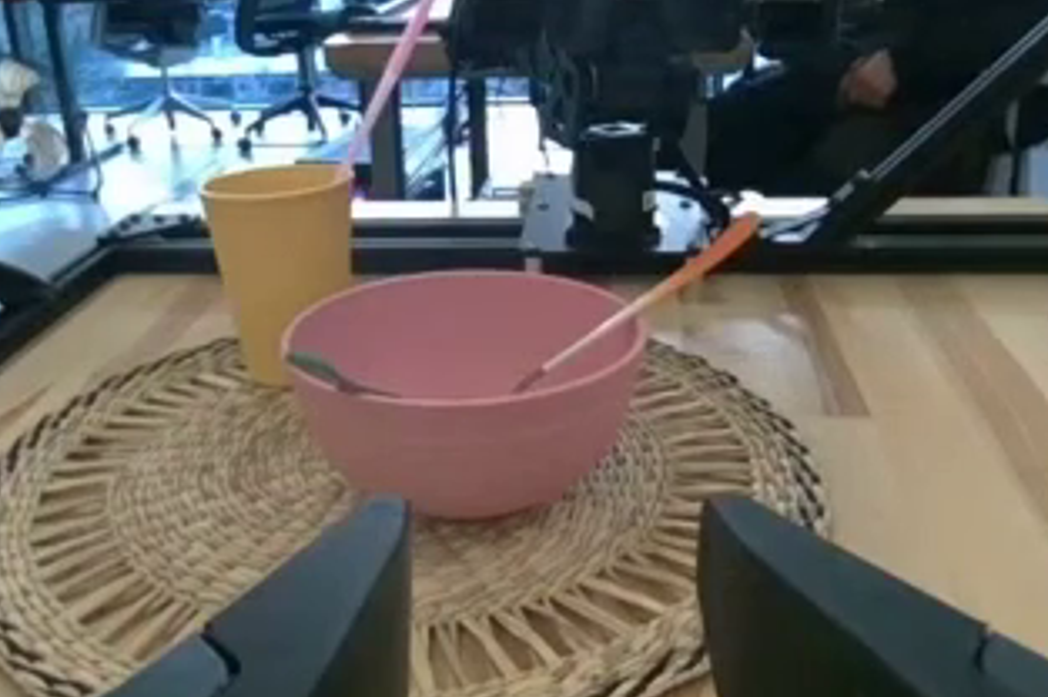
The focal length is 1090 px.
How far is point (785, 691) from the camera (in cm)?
8.4
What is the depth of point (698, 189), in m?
0.768
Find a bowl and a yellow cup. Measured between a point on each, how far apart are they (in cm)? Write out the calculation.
Bowl: pixel (436, 336), depth ≈ 52.0 cm
Yellow cup: pixel (272, 206), depth ≈ 53.2 cm
Gap in the image plane ≈ 10.3 cm
Depth gap = 53.2 - 52.0 = 1.2 cm
Total distance = sqrt(gap in the image plane^2 + depth gap^2) = sqrt(10.3^2 + 1.2^2) = 10.4 cm
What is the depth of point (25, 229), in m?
3.912
